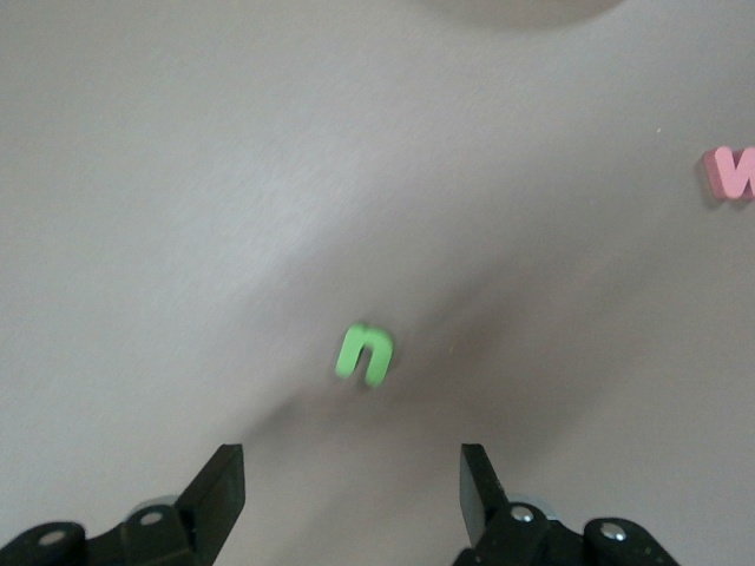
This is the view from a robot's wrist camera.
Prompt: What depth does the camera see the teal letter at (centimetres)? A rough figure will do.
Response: Roughly 21 cm.

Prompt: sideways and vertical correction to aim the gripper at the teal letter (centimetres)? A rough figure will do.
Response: 0 cm right and 4 cm up.

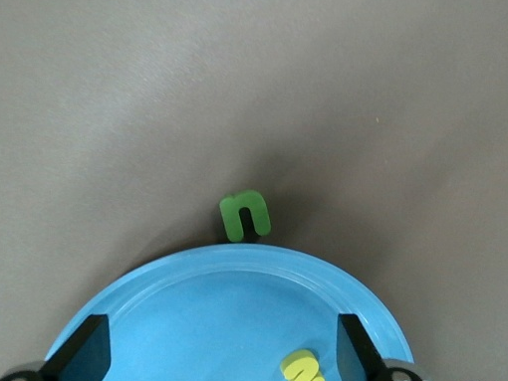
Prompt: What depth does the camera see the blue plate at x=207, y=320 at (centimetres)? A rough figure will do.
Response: Roughly 21 cm.

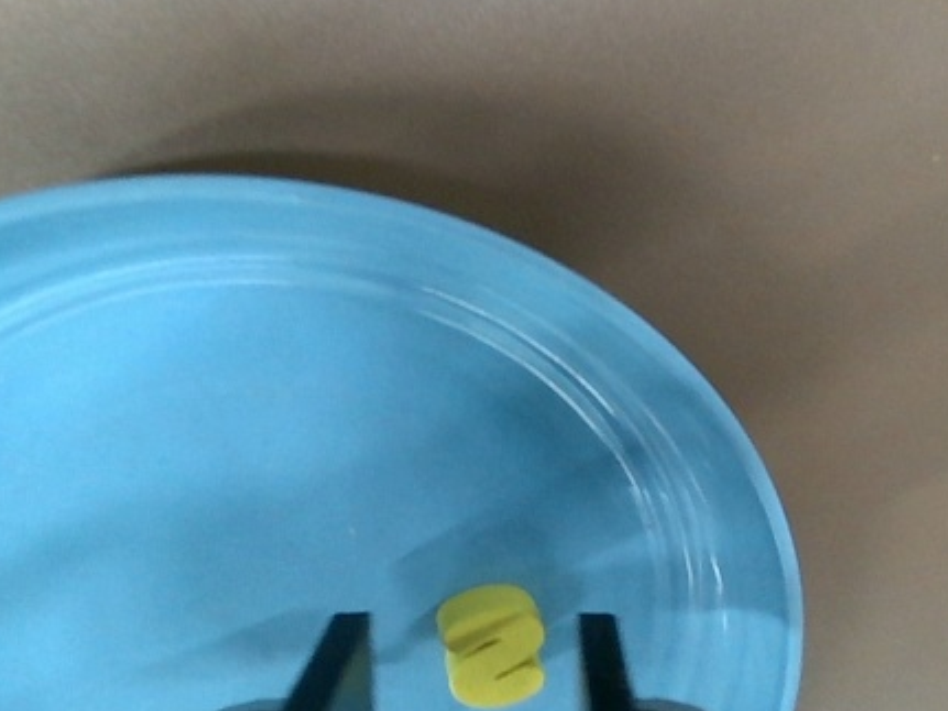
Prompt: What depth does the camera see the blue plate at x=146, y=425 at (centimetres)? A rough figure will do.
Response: Roughly 15 cm.

